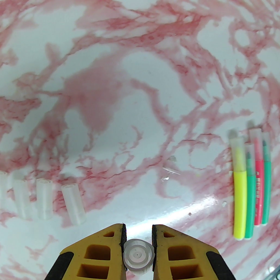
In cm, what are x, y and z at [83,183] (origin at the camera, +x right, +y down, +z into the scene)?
(-5.0, 3.8, 15.4)

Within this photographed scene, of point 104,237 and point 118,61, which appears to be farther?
point 118,61

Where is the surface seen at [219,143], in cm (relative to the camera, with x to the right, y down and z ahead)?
(8.1, 0.4, 17.7)

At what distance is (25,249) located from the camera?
0.473ft

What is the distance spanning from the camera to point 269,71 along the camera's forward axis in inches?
7.47

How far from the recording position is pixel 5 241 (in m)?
0.139

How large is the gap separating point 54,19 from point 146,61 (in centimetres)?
10.5

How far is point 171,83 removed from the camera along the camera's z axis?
0.538 feet

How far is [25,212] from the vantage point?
0.144 metres

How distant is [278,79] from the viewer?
0.639 feet

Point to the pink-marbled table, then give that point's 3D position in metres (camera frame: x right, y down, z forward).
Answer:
(143, 81), at (0.003, -0.052, 0.159)

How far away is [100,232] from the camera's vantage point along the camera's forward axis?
0.254 feet

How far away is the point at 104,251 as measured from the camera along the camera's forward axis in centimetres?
6.9

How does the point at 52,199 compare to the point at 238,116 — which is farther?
the point at 238,116

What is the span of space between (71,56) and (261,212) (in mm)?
278

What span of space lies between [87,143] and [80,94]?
0.042 meters

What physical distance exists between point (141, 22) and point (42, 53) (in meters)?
0.099

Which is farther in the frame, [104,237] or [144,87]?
[144,87]
